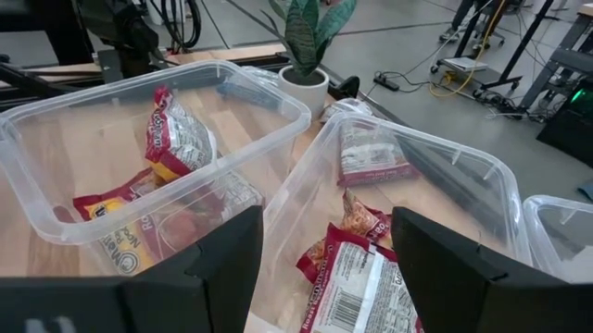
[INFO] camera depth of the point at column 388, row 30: 162.0 inches
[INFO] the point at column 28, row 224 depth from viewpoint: 14.1 inches
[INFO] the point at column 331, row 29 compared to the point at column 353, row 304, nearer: the point at column 353, row 304
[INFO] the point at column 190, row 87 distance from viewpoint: 16.3 inches
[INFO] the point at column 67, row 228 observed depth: 7.8 inches
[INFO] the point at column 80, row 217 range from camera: 13.6 inches
